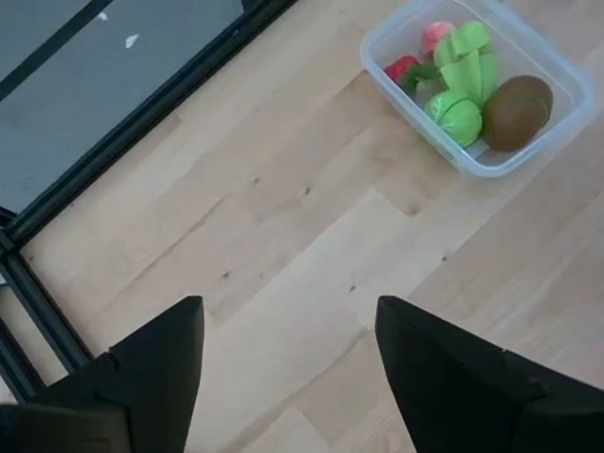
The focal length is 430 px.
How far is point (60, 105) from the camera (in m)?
1.512
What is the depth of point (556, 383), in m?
0.063
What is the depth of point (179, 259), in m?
0.421
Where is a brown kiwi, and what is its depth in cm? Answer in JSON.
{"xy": [518, 112], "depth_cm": 35.1}
